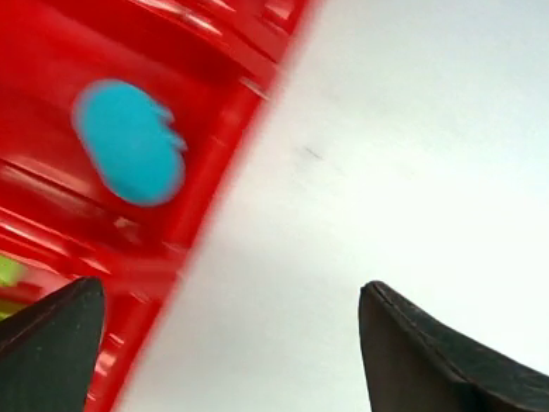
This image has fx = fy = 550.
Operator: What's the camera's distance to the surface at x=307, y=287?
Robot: roughly 34.3 cm
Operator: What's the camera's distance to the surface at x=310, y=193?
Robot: roughly 33.2 cm
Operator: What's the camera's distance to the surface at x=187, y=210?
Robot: roughly 27.9 cm
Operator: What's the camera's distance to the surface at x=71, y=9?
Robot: roughly 28.2 cm
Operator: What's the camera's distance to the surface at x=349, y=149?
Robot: roughly 33.1 cm
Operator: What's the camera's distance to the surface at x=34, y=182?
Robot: roughly 29.7 cm
